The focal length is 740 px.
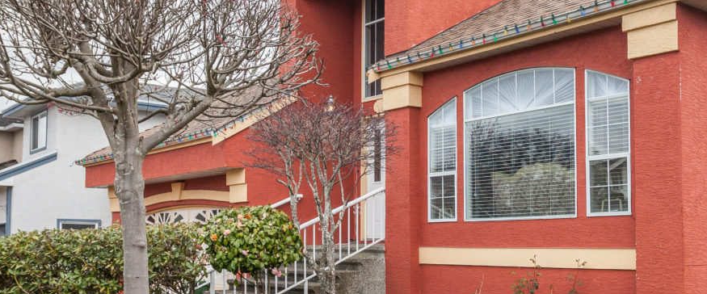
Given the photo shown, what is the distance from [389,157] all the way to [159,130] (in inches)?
227

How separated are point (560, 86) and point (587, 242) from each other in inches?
72.8

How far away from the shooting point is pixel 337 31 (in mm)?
13574

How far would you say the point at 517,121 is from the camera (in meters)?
8.93

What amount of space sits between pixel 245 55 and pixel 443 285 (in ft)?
17.9

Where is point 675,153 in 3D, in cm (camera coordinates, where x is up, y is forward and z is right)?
(-5, 710, 320)

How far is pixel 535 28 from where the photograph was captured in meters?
8.39

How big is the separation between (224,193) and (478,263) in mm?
6784

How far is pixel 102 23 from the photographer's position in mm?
4613

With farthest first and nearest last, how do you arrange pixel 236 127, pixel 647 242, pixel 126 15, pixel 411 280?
pixel 236 127, pixel 411 280, pixel 647 242, pixel 126 15

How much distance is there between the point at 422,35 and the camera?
431 inches

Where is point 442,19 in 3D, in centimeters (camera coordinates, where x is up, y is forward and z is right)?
(189, 1121, 136)

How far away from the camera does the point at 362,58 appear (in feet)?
44.3

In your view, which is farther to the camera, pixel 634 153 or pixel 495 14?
pixel 495 14

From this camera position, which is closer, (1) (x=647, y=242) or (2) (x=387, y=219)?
(1) (x=647, y=242)

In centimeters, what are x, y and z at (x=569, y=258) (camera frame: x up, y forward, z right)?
(-126, 816, 246)

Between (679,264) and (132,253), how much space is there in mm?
5126

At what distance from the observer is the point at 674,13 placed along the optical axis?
283 inches

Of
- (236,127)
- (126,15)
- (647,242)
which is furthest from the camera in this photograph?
(236,127)

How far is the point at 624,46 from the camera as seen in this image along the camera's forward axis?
310 inches

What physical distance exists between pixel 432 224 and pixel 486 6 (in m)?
3.93

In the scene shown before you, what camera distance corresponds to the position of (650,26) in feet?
24.3

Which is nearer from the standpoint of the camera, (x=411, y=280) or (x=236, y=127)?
(x=411, y=280)
